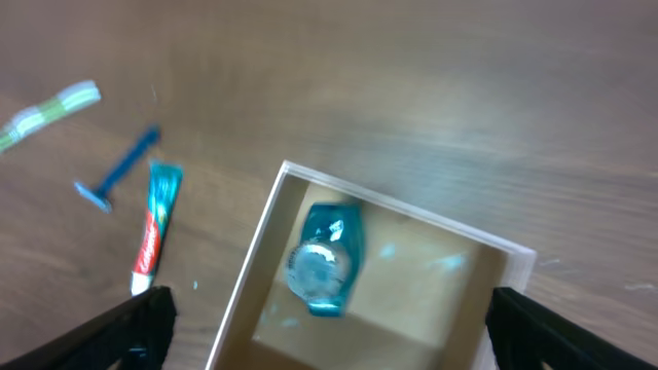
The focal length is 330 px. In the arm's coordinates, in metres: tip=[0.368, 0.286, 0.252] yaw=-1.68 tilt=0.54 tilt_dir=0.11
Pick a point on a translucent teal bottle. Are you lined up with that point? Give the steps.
Translucent teal bottle: pixel (325, 260)
Going straight down, the gripper lands at: (346, 265)
Gap right in the image ≈ -0.010 m
Gap up in the image ≈ 0.003 m
Image right, in the arm's axes = (cos(yaw), sin(yaw)) = (cos(-1.68), sin(-1.68)) = (-0.109, -0.994)
Image up, in the arm's axes = (-sin(yaw), cos(yaw)) = (0.994, -0.109)
Move = gap right × image right + gap up × image up = -0.010 × (-0.109, -0.994) + 0.003 × (0.994, -0.109) = (0.004, 0.010) m
Goal = tip + move = (0.368, 0.286) + (0.004, 0.010) = (0.372, 0.296) m
Length of the move = √(0.004² + 0.010²) = 0.011 m
Lined up (within 0.02 m)? 0.011 < 0.02, so yes
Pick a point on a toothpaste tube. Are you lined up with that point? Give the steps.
Toothpaste tube: pixel (166, 173)
Going straight down, the gripper lands at: (346, 265)
Gap right in the image ≈ -0.214 m
Gap up in the image ≈ 0.073 m
Image right, in the arm's axes = (cos(yaw), sin(yaw)) = (cos(-1.68), sin(-1.68)) = (-0.109, -0.994)
Image up, in the arm's axes = (-sin(yaw), cos(yaw)) = (0.994, -0.109)
Move = gap right × image right + gap up × image up = -0.214 × (-0.109, -0.994) + 0.073 × (0.994, -0.109) = (0.096, 0.205) m
Goal = tip + move = (0.368, 0.286) + (0.096, 0.205) = (0.464, 0.491) m
Length of the move = √(0.096² + 0.205²) = 0.226 m
Lined up (within 0.02 m)? 0.226 ≥ 0.02, so no
